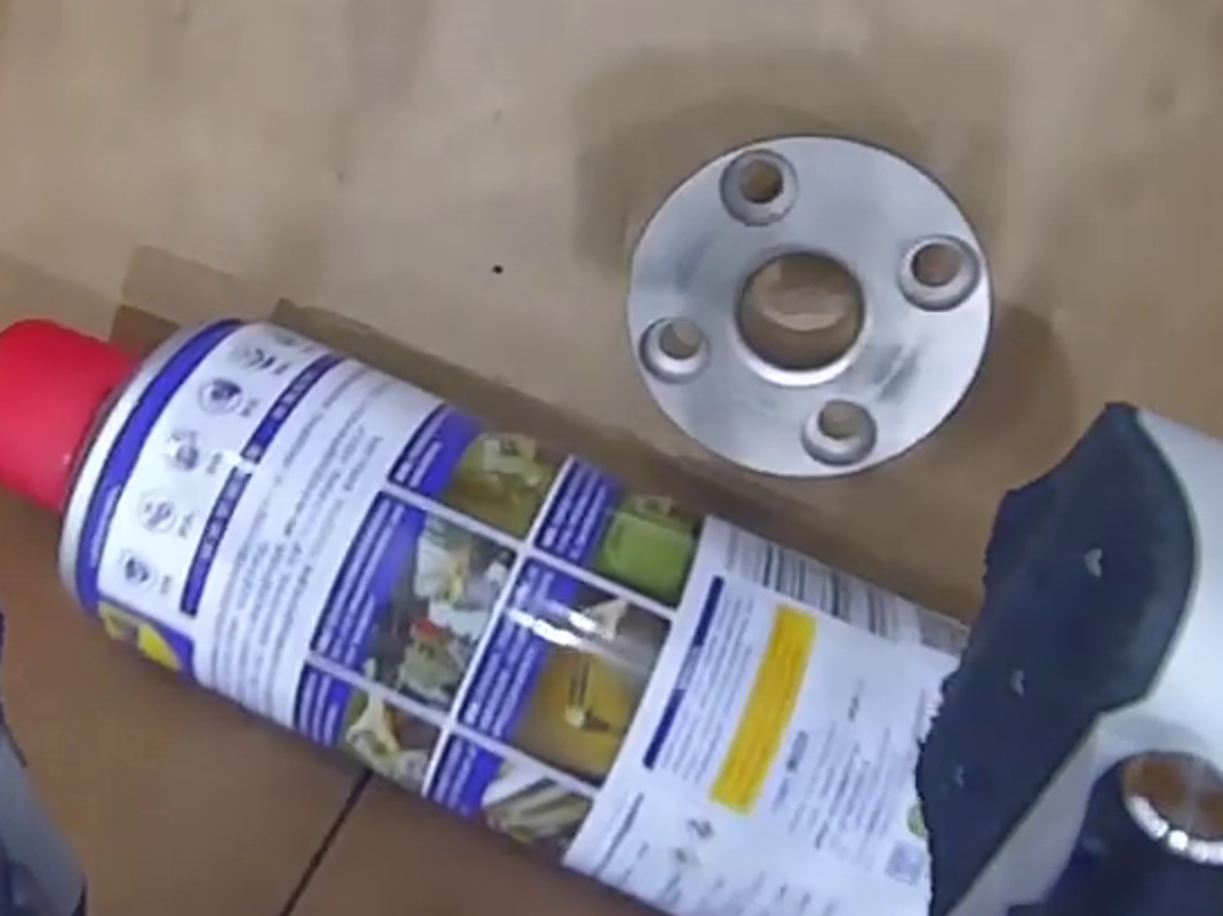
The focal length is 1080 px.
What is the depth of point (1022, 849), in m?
0.08
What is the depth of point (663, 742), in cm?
15.6
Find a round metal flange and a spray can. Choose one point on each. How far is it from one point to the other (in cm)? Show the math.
Round metal flange: at (811, 306), depth ~ 17.1 cm
Spray can: at (490, 620), depth ~ 16.1 cm
Offset in the image plane ~ 7.0 cm
Depth offset = 17.1 - 16.1 = 1.0 cm
Total distance = sqrt(offset in the image plane**2 + depth offset**2) = sqrt(7.0**2 + 1.0**2) = 7.1 cm
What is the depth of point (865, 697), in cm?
15.7
